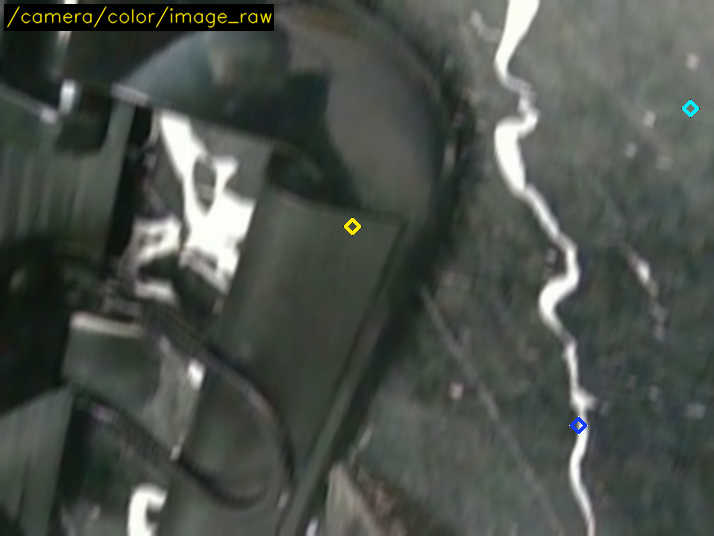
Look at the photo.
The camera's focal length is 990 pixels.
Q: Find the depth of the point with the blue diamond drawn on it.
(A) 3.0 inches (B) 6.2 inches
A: B
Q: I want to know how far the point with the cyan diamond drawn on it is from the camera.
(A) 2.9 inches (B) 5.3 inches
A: B
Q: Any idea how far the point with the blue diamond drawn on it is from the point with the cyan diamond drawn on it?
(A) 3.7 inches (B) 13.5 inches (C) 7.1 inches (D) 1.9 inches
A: D
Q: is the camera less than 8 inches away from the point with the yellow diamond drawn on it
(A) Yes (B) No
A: A
